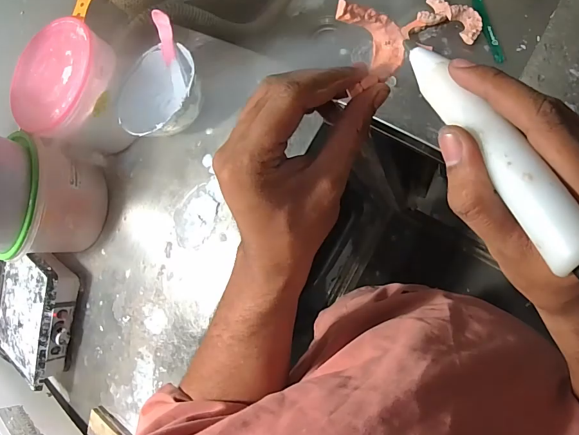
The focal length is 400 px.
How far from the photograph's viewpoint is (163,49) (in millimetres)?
489

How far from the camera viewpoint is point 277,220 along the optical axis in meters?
0.224

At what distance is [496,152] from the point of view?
5.48 inches

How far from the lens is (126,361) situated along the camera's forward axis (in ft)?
1.844

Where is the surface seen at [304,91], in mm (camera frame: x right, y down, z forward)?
(5, -65, 198)

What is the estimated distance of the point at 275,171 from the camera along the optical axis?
21.0 cm

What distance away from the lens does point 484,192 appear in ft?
0.469

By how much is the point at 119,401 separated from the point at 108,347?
0.086 metres

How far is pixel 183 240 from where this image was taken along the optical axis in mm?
545

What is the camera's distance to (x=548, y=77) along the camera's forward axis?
389 millimetres

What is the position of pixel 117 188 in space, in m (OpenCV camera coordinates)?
(-0.283, -0.050, 0.599)

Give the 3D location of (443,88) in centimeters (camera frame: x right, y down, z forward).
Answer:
(6.6, -6.0, 16.3)

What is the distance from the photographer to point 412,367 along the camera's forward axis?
0.750ft
